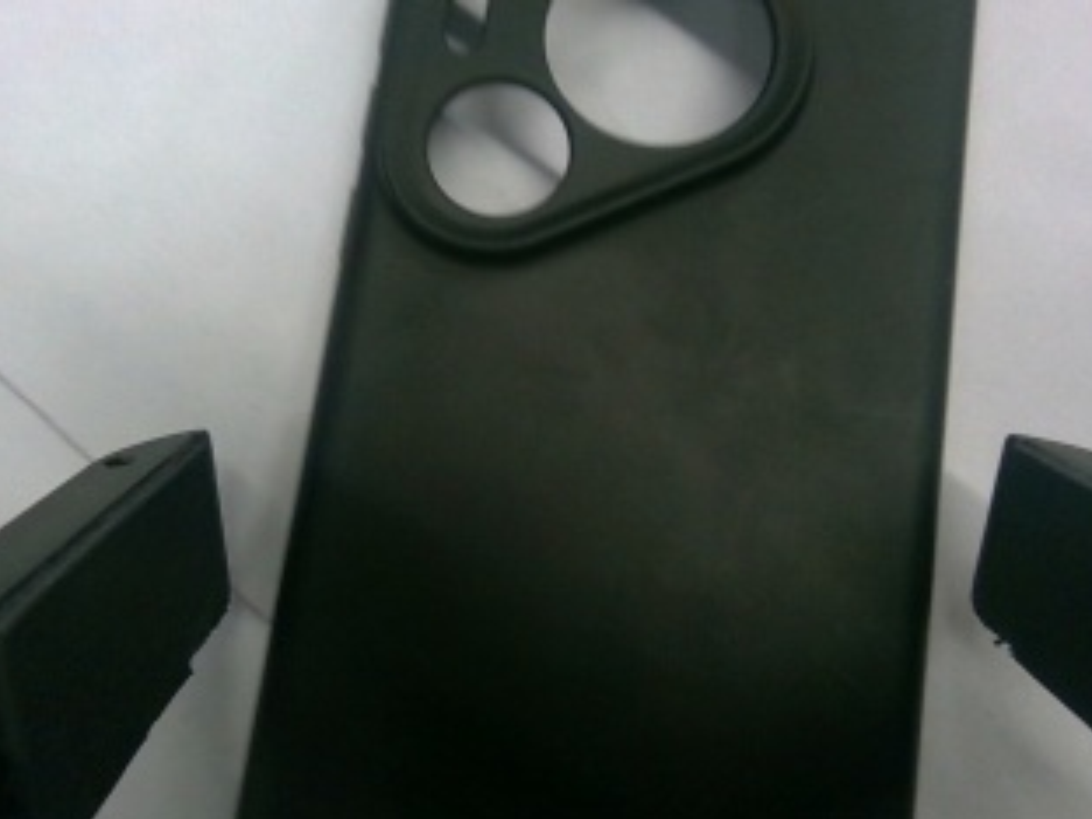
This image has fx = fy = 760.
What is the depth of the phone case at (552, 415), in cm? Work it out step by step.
Actual size ≈ 7.7 cm
Edges: (316, 398), (941, 445)
Apparent size = √((941 - 316)² + (445 - 398)²) = 627 px
Depth = focal length × actual size / apparent size = 760 × 7.7 / 627 = 9.3 cm
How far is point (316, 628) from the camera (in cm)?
8.8
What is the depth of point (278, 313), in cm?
10.4
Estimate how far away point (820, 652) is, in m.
0.087
